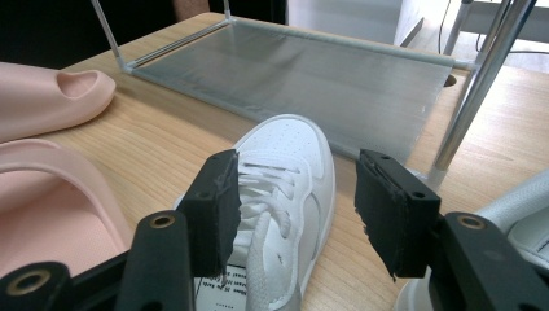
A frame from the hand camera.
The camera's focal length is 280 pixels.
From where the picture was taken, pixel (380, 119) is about thirty-three centimetres away.
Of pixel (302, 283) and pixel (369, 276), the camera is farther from pixel (369, 276).
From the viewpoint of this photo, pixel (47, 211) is twenty-five centimetres away.
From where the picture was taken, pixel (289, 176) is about seventeen centimetres away.
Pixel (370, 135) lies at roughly thirty-one centimetres from the camera.
